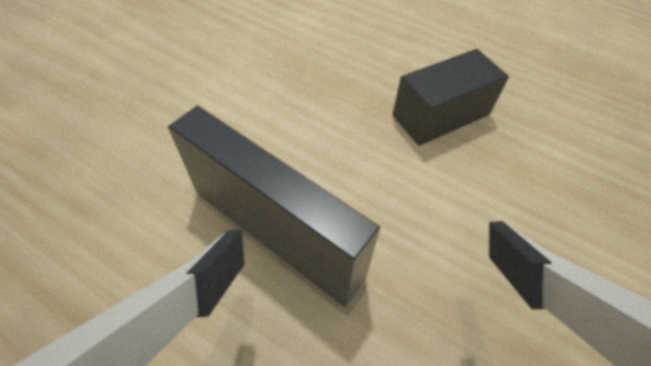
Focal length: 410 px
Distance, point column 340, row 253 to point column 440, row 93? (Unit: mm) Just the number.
142
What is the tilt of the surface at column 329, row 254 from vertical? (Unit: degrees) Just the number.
0
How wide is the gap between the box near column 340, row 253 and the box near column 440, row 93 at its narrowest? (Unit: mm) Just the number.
104
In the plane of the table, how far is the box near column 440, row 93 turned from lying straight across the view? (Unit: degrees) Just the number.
28
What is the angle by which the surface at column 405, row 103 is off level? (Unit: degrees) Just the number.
90
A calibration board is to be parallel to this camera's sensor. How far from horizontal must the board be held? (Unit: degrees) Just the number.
33
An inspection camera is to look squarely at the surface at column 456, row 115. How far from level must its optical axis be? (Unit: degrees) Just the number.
0
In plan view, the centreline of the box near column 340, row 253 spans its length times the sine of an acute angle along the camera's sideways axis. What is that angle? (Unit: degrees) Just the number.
54
